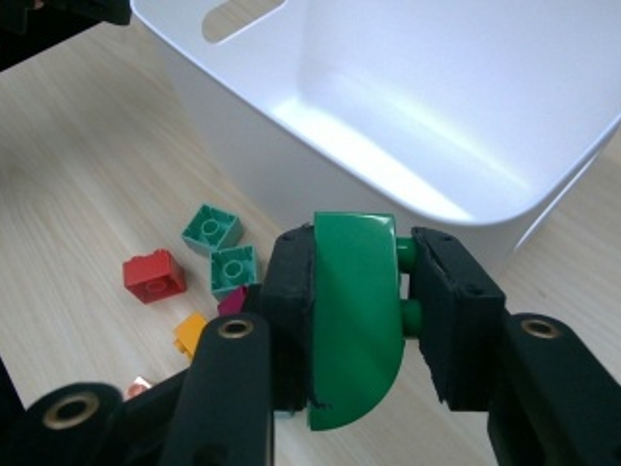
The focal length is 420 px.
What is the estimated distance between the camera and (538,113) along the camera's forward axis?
0.926ft

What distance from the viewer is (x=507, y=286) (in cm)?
28.5

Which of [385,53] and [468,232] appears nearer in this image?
[468,232]

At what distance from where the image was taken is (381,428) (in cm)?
24.7

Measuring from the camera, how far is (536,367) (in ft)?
0.193

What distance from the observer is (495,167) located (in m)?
0.330

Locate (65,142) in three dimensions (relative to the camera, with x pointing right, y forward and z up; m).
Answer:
(-0.231, 0.405, 0.085)

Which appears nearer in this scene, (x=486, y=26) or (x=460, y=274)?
(x=460, y=274)

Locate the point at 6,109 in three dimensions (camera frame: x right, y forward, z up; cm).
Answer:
(-30.9, 43.8, 12.6)

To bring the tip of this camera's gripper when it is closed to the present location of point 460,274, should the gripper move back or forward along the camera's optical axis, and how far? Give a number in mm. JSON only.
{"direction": "back", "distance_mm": 33}

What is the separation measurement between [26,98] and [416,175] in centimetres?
40.6

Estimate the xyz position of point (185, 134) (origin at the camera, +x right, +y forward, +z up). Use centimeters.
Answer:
(-11.5, 39.4, 9.1)

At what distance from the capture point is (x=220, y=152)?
301 mm

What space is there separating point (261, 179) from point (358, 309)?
187 millimetres

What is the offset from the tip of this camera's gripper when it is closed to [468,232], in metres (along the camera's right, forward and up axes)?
(0.041, 0.030, 0.007)

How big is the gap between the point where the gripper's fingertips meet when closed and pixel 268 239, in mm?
217

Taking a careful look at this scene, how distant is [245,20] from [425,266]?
1.562 ft

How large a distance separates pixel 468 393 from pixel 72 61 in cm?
53.7

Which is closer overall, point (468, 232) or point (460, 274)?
point (460, 274)

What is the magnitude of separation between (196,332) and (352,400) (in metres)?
0.188

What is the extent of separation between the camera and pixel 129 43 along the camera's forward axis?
0.480 meters

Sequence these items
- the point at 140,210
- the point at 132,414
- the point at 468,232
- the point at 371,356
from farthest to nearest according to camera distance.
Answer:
the point at 140,210 → the point at 468,232 → the point at 371,356 → the point at 132,414

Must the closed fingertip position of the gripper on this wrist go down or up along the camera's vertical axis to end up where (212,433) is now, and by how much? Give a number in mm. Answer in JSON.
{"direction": "down", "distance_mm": 17}

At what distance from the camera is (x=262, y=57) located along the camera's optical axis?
0.349m

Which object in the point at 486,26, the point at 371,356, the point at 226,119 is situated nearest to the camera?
the point at 371,356

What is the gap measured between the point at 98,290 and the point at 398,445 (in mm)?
235

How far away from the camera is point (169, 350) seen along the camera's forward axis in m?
0.287
